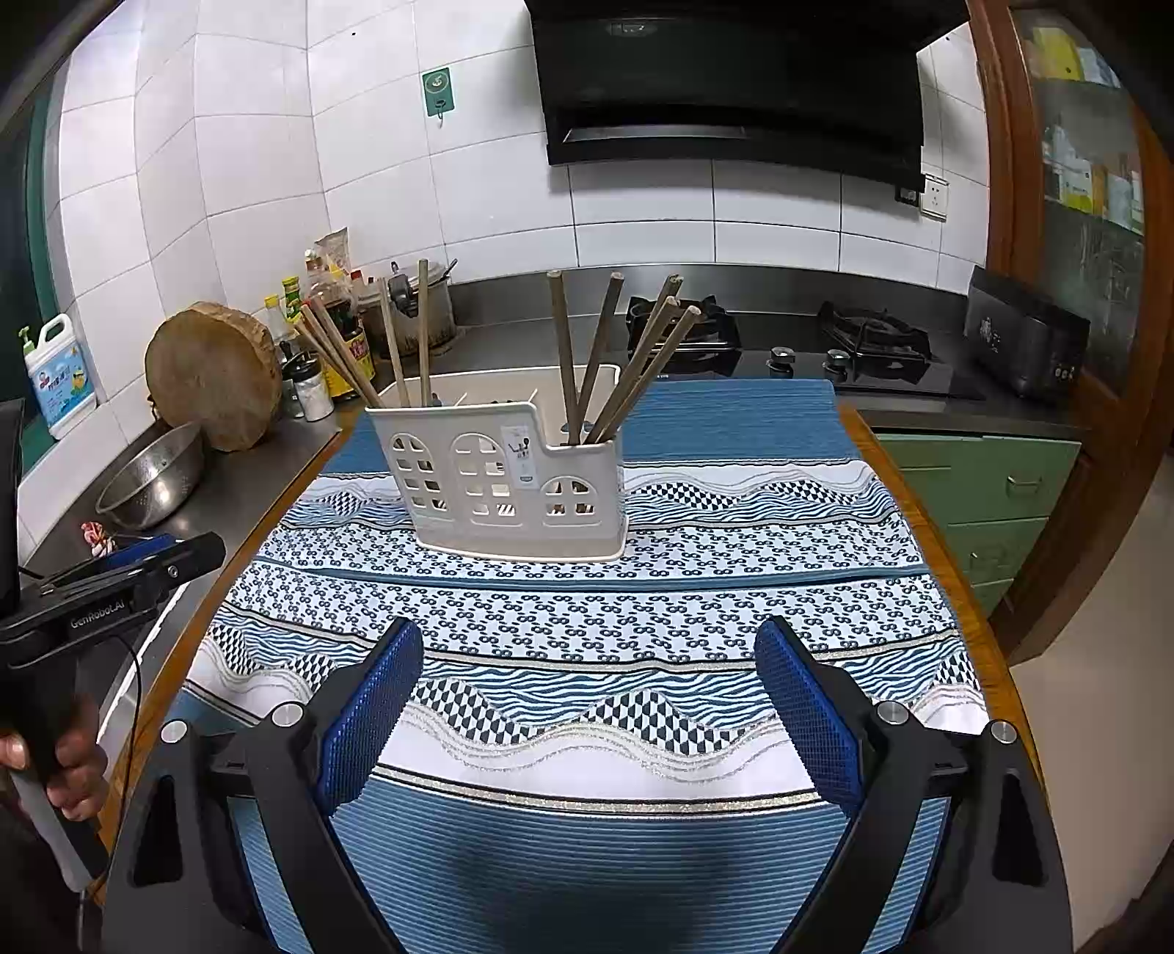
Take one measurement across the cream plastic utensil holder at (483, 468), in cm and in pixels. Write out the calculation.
Actual span ≈ 15.7 cm
Edges: (490, 370), (503, 558)
Span in pixels = sqrt((503 - 490)^2 + (558 - 370)^2) = 188 px
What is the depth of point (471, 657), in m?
0.308
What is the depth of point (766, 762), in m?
0.222
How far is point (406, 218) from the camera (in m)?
0.917
